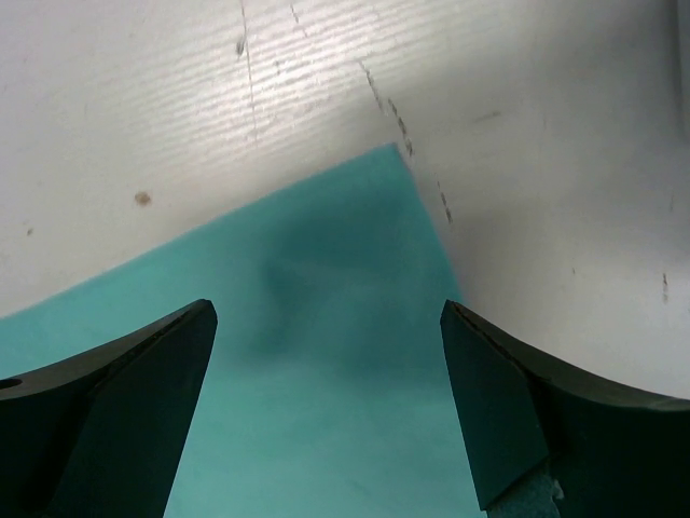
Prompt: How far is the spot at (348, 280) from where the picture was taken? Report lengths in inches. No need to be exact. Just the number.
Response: 7

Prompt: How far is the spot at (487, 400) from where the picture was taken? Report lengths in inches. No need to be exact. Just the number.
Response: 4

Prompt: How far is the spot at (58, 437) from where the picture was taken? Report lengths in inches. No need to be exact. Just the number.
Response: 3

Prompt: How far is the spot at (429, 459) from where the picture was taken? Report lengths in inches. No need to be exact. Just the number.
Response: 9

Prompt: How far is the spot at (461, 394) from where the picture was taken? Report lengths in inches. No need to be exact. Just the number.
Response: 5

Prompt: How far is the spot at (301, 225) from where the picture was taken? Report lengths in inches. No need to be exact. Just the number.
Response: 7

